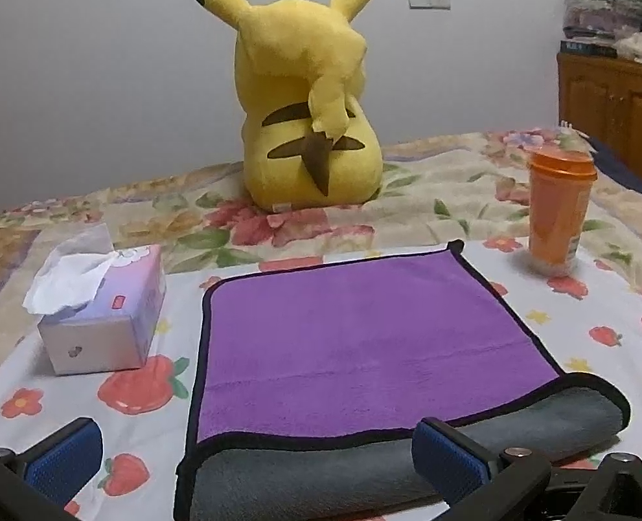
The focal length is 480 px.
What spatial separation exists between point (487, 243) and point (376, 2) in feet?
4.568

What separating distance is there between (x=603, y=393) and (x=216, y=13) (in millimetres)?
853

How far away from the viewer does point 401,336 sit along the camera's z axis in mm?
421

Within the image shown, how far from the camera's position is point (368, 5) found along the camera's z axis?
5.334 ft

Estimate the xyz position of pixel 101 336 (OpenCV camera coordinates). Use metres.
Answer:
(-0.188, 0.063, 0.381)

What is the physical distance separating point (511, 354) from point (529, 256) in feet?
0.642

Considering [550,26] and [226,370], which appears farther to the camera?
[550,26]

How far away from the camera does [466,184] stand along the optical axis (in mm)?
868

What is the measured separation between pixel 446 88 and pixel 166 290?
5.304 feet

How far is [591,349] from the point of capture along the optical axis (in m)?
0.388

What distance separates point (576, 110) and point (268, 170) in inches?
64.30

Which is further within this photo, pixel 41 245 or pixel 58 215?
pixel 58 215

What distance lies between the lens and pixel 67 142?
5.284ft

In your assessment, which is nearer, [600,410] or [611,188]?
[600,410]

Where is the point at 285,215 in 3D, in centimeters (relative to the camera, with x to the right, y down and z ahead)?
(-5.5, -7.1, 75.5)

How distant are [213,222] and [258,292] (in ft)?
1.075

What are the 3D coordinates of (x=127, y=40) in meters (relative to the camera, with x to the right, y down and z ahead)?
(-0.665, -0.813, 1.510)

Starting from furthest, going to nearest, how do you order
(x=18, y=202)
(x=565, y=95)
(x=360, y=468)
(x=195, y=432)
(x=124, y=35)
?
1. (x=565, y=95)
2. (x=18, y=202)
3. (x=124, y=35)
4. (x=195, y=432)
5. (x=360, y=468)

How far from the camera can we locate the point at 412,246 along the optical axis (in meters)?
0.601

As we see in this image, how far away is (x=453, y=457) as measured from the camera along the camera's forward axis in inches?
4.48

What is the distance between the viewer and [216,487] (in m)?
0.244

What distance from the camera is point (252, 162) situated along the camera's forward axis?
0.792 m

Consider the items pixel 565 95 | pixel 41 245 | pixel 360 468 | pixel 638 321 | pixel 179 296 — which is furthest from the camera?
pixel 565 95
